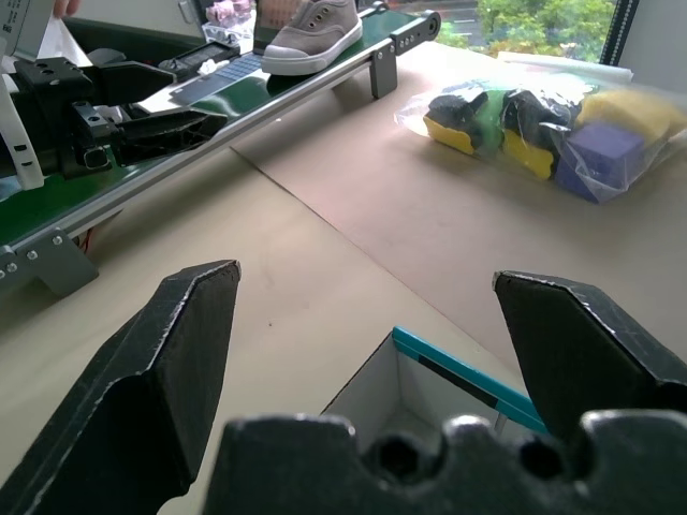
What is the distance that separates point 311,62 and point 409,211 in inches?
9.18

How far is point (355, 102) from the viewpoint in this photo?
0.591 meters

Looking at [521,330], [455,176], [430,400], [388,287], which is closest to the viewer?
[521,330]

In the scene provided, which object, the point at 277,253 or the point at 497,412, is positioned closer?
the point at 497,412

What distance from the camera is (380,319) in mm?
334

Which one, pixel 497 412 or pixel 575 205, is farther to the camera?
pixel 575 205

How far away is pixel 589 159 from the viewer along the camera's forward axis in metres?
0.374

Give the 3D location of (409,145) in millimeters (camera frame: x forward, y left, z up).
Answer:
(504, -83, 133)

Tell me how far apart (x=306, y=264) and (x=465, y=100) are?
245 millimetres

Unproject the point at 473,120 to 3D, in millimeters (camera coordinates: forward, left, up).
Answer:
(449, -142, 145)

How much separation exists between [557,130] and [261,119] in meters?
0.305

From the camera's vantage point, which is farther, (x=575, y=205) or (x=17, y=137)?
(x=575, y=205)

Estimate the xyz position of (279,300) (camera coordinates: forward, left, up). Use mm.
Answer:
(363, 51, -37)

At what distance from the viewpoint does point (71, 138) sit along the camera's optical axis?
11.57 inches

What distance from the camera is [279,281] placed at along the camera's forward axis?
1.244 feet

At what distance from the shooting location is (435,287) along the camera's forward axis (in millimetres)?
351

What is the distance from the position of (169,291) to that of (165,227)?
415mm

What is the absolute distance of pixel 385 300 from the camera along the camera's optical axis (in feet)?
1.140

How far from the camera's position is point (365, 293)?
35.7cm

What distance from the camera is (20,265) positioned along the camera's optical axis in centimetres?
36.3

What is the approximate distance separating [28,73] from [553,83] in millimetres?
446

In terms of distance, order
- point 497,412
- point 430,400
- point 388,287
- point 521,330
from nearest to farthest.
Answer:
point 521,330 → point 497,412 → point 430,400 → point 388,287

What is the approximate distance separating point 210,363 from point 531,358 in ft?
0.209
